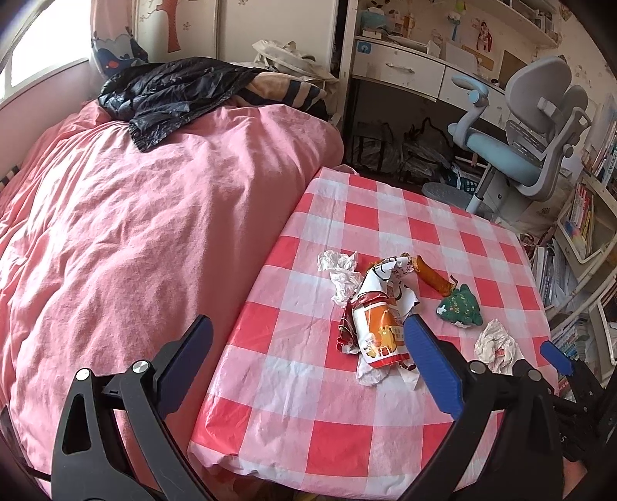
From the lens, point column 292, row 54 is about 641 mm away.
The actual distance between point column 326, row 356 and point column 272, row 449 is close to 106 mm.
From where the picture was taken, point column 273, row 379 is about 195 mm away.
